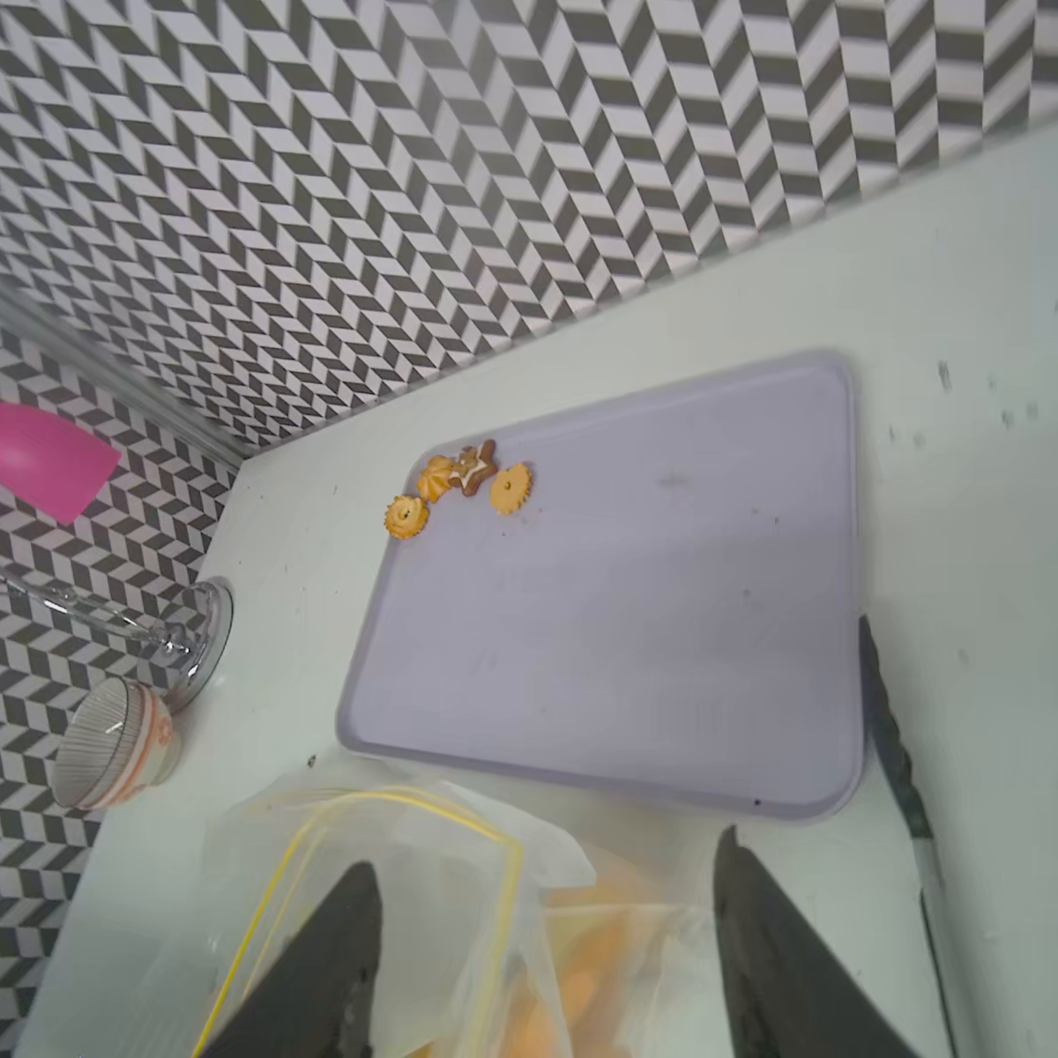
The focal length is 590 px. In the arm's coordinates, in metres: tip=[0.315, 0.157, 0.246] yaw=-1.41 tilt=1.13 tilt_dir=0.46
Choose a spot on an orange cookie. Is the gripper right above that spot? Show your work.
Orange cookie: pixel (511, 482)
Spot straight below the gripper: (770, 932)
Offset right in the image ≈ -0.118 m
Offset up in the image ≈ 0.278 m
Image right, in the arm's axes = (cos(yaw), sin(yaw)) = (cos(-1.41), sin(-1.41)) = (0.160, -0.987)
Image up, in the arm's axes = (-sin(yaw), cos(yaw)) = (0.987, 0.160)
Move = offset right * image right + offset up * image up = -0.118 * (0.160, -0.987) + 0.278 * (0.987, 0.160) = (0.256, 0.161) m
Goal = tip + move = (0.315, 0.157) + (0.256, 0.161) = (0.571, 0.318) m
Distance to move = sqrt(0.256^2 + 0.161^2) = 0.302 m
Lined up (within 0.02 m)? 0.302 >= 0.02, so no
